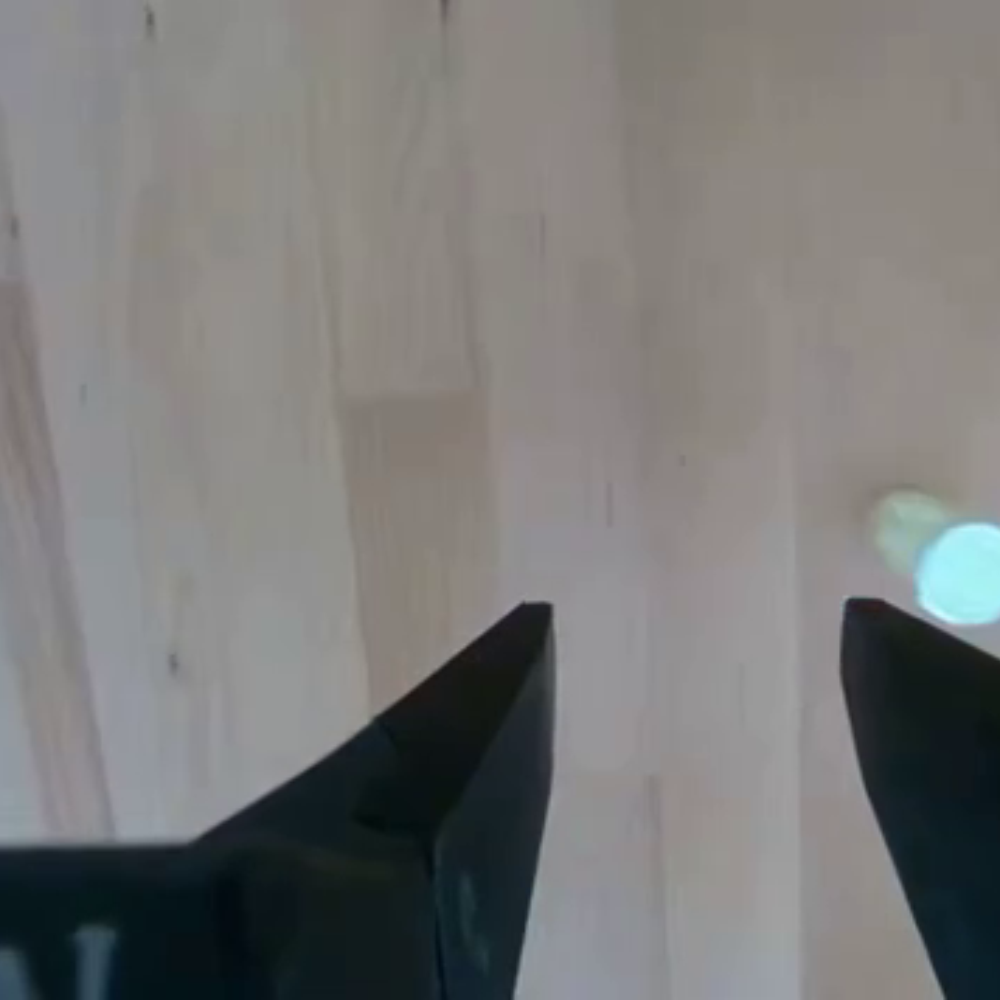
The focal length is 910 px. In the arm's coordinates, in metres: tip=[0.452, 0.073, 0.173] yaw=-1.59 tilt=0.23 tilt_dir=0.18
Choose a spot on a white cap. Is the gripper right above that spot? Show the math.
White cap: pixel (973, 560)
Where the gripper would land: (676, 474)
Error right in the image ≈ 0.072 m
Error up in the image ≈ -0.015 m
Image right, in the arm's axes = (cos(yaw), sin(yaw)) = (cos(-1.59), sin(-1.59)) = (-0.019, -1.000)
Image up, in the arm's axes = (-sin(yaw), cos(yaw)) = (1.000, -0.019)
Move = error right · image right + error up · image up = 0.072 · (-0.019, -1.000) + (-0.015) · (1.000, -0.019) = (-0.016, -0.072) m
Goal = tip + move = (0.452, 0.073) + (-0.016, -0.072) = (0.436, 0.001) m
Distance to move = √((-0.016)² + (-0.072)²) = 0.074 m
Lined up (within 0.02 m)? 0.074 ≥ 0.02, so no
